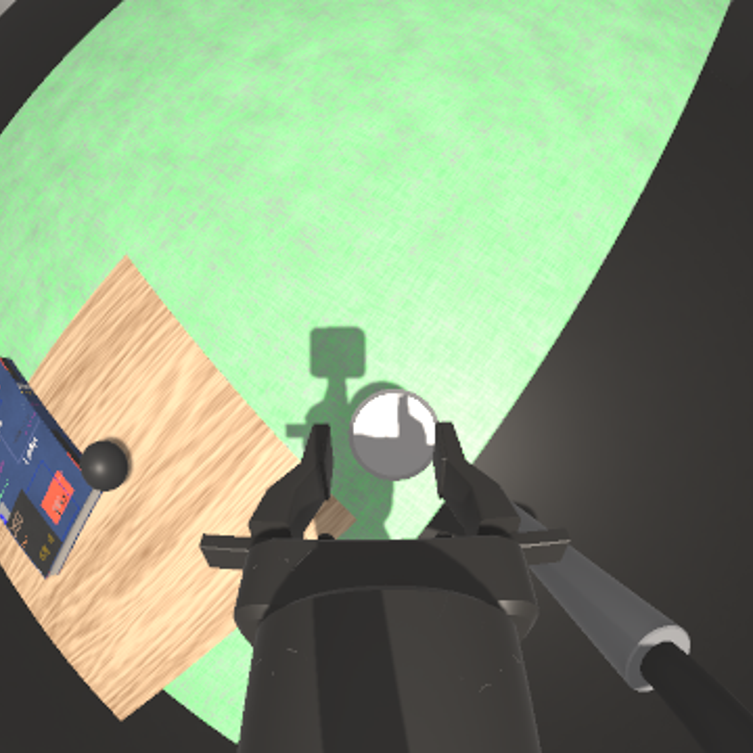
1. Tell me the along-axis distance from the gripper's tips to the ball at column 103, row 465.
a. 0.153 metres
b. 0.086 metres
a
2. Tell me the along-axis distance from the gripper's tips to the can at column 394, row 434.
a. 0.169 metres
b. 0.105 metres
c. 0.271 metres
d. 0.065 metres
b
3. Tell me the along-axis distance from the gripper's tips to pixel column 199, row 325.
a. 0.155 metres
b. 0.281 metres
b
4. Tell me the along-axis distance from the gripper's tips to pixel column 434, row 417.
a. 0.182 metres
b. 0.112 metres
b
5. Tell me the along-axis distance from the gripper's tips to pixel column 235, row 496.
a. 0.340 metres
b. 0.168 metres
b
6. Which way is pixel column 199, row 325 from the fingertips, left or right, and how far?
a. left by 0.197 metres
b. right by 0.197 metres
a
